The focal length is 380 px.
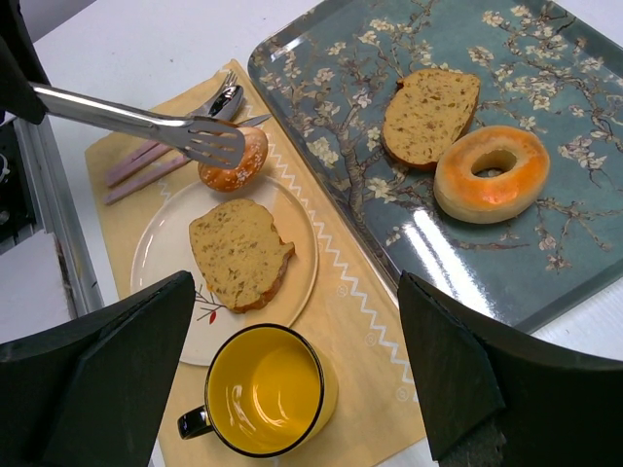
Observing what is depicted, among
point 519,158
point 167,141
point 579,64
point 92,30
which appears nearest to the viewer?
point 519,158

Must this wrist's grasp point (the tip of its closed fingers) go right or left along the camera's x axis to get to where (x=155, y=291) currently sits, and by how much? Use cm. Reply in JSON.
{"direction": "left", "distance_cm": 4.1}

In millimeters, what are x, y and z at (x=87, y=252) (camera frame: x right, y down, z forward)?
(-274, 16, 462)

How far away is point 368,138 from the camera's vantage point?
1.349ft

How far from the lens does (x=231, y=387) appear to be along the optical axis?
0.295 meters

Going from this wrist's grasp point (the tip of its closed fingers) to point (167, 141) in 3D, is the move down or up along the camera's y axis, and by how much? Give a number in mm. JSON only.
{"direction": "up", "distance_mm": 108}

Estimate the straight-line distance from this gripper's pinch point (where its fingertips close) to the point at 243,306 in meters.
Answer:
0.214

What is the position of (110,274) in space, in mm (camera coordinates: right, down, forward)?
(-234, 41, 440)

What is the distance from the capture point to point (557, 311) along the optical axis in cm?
30.8

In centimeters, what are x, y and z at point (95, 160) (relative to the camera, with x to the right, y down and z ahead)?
(-29.1, -10.7, 51.0)

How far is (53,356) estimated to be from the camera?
0.068 metres

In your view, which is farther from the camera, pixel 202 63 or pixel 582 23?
pixel 202 63

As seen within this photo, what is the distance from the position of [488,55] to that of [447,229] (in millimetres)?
208

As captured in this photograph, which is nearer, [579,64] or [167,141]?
[167,141]

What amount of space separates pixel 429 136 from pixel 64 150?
0.499 meters

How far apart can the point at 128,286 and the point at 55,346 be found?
38.5 cm

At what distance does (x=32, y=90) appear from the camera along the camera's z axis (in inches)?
12.43

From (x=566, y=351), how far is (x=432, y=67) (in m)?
0.416

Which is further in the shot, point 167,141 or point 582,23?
point 582,23

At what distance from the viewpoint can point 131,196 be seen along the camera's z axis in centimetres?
46.9

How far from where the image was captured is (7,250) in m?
0.494

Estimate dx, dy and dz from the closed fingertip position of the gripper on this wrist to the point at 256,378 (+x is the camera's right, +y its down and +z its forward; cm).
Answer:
(-4.1, 10.3, 17.6)

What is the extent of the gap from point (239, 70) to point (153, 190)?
190mm

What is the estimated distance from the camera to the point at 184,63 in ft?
1.764

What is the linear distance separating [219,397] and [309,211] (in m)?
0.200

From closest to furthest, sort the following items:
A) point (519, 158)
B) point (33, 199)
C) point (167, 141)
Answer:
1. point (519, 158)
2. point (167, 141)
3. point (33, 199)

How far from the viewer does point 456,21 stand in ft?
1.434
